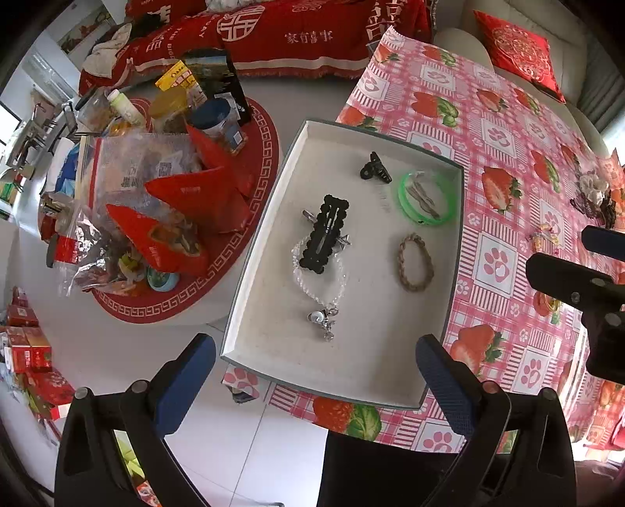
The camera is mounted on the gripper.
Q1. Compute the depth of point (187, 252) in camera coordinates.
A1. That's 41.8 centimetres.

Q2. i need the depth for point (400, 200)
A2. I'd estimate 26.5 centimetres.

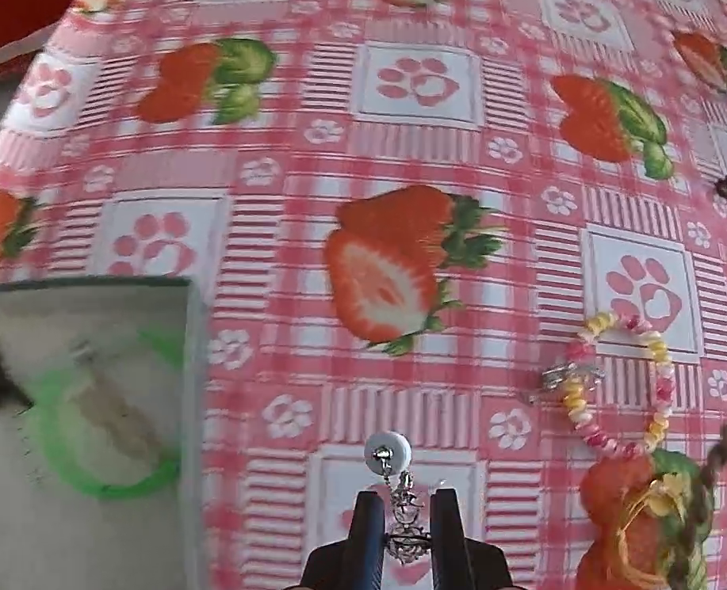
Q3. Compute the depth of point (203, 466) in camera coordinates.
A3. That's 19.7 centimetres.

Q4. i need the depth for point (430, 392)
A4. I'd estimate 21.0 centimetres.

